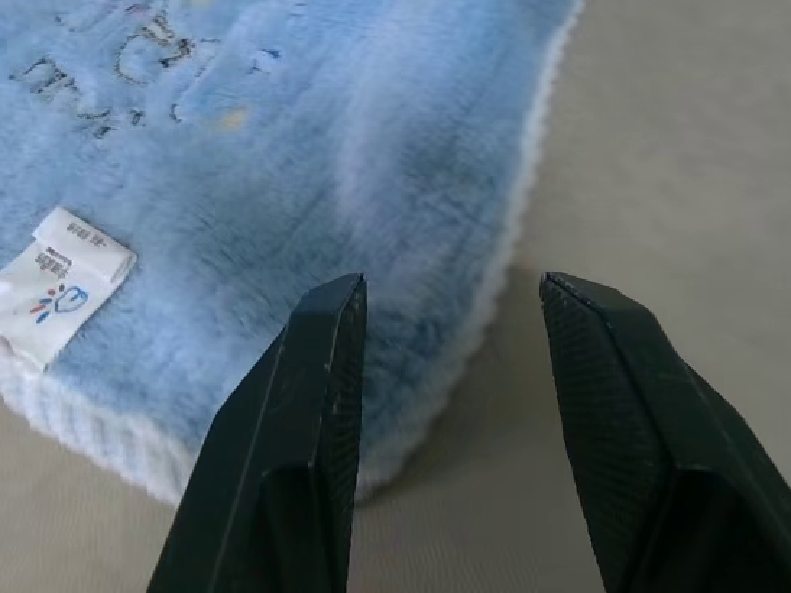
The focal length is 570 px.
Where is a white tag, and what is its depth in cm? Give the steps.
Location: (54, 284)
Edges: (4, 338), (100, 231)
Size in pixels = √((100 - 4)² + (338 - 231)²) = 144 px
Actual size ≈ 2.6 cm
Depth = focal length × actual size / size in pixels = 570 × 2.6 / 144 = 10.3 cm
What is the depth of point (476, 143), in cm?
12.8
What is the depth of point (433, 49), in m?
0.135
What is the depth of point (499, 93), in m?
0.135
